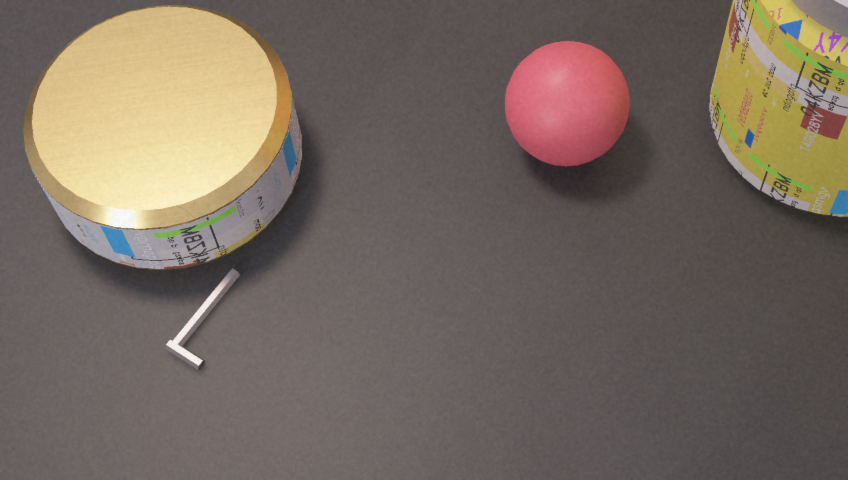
how far is the ball located at x=567, y=103 from the hex key located at x=196, y=321 in real life
Measure in centimeters. Answer in a sentence.
The segment joining the hex key located at x=196, y=321 and the ball located at x=567, y=103 has a length of 13.3 cm.
What is the depth value of the ball located at x=567, y=103, in centimeters? Answer in a sentence.
From the lens, the ball located at x=567, y=103 is about 40.3 cm away.
Where along the depth axis is pixel x=630, y=387, counting from the camera, in centimeters? Answer in a sentence.
The distance from the camera to pixel x=630, y=387 comes out to 39.6 cm.
how far away is the can located at x=165, y=136 from the camera in this shot
Measure in centimeters. Answer in a sentence.
Seen from the camera, the can located at x=165, y=136 lies at a depth of 40.6 cm.
Checking: how far is the can located at x=165, y=136 from pixel x=781, y=196, in centimeters? Answer in a sentence.
The estimated distance from pixel x=781, y=196 to the can located at x=165, y=136 is 19.3 cm.
Could you tell me how far apart pixel x=399, y=111 and pixel x=648, y=274 really are, in centimeters? Answer in a sentence.
Pixel x=399, y=111 and pixel x=648, y=274 sit about 10.2 cm from each other.
